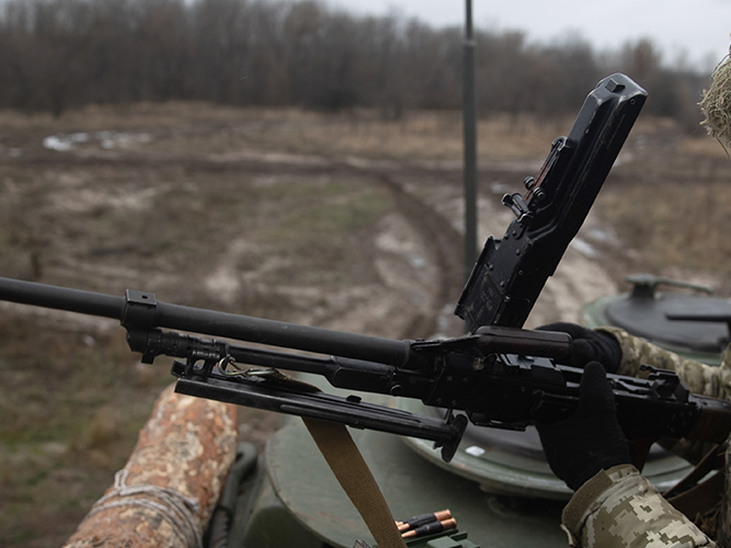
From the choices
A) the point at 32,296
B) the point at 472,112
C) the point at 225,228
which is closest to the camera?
the point at 32,296

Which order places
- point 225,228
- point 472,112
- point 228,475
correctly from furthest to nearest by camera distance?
1. point 225,228
2. point 472,112
3. point 228,475

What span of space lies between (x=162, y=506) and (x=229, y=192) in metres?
14.6

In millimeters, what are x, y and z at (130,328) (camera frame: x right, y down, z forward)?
(-630, 148, 2189)

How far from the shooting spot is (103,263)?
41.4 ft

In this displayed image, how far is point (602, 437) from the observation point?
7.59 feet

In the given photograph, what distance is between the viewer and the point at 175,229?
1472cm

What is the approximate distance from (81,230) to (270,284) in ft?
14.3

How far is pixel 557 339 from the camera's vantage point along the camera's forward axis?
2302mm

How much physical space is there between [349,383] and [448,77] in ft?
56.3

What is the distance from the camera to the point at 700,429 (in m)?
2.69

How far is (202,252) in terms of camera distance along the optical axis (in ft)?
44.2

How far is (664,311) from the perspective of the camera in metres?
4.44

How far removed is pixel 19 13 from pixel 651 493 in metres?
26.2

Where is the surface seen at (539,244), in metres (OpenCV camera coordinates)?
(0.56, -0.09, 2.39)

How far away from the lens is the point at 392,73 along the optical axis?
21494 mm

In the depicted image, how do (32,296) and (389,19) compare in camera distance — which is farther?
(389,19)

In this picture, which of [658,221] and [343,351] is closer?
[343,351]

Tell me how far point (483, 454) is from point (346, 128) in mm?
24096

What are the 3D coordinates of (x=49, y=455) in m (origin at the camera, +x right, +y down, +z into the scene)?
(-2.69, 1.57, 7.03)

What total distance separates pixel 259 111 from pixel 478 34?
18261 mm

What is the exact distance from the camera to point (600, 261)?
13181 mm

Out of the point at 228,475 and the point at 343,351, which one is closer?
the point at 343,351
